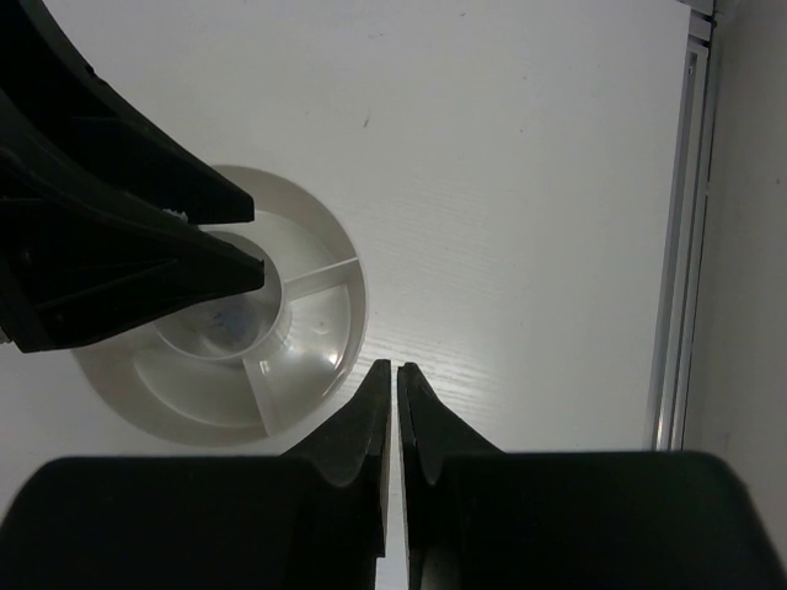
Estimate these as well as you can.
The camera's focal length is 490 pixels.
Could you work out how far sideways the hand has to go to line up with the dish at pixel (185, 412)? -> Approximately 13.1cm to the left.
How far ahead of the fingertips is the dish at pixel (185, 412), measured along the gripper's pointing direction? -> Still 6.3cm.
